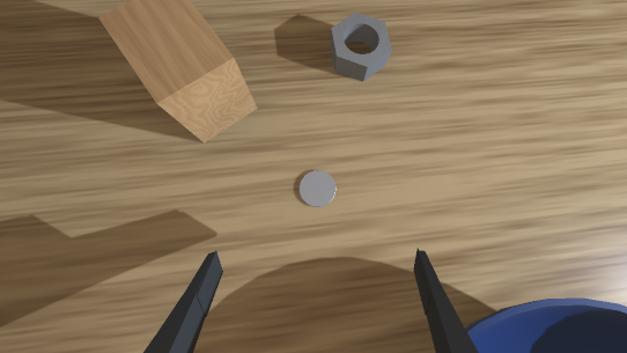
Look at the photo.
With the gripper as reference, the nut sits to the right.
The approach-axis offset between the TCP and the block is 58 millimetres.
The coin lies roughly 64 millimetres from the fingertips.
